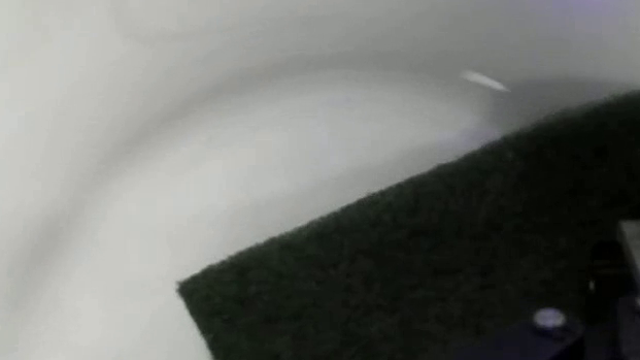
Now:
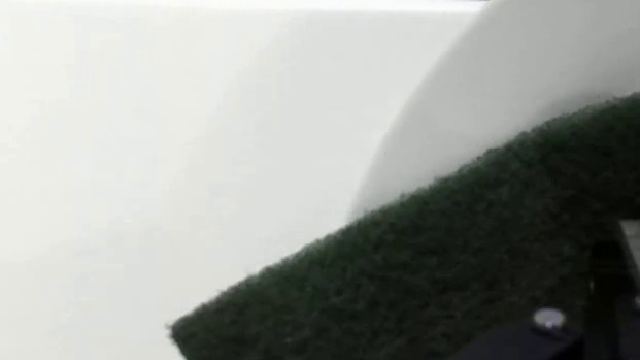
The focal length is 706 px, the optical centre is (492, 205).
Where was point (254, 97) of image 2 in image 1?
out of view
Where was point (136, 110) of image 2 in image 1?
out of view
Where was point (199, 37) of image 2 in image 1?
out of view
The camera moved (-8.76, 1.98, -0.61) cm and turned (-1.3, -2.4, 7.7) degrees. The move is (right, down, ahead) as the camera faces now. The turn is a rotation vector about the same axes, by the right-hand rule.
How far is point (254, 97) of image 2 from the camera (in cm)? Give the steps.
Match in image 1: out of view, so can't triangulate
Estimated depth ≈ 17.1 cm
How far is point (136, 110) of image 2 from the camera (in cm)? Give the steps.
Match in image 1: out of view, so can't triangulate
Estimated depth ≈ 16.9 cm
